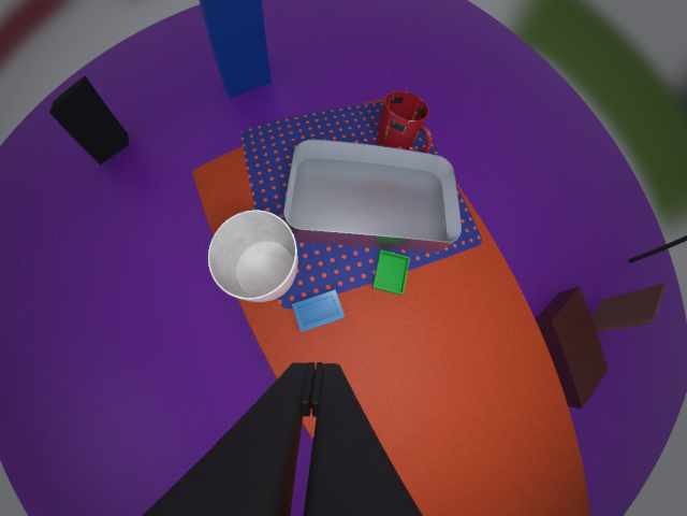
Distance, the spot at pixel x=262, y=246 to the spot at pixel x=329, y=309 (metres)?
0.161
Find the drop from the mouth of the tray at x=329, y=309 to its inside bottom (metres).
0.008
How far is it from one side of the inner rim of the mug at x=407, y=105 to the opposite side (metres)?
0.083
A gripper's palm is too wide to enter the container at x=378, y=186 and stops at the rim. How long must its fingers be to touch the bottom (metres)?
0.058
